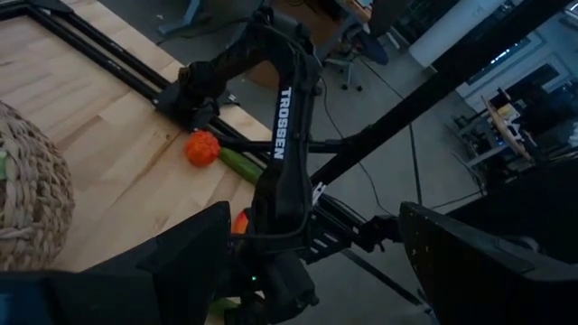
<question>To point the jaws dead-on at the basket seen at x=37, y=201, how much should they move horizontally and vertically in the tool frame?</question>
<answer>10.2 inches left and 3.0 inches down</answer>
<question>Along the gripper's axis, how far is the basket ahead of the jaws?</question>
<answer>6.2 inches</answer>
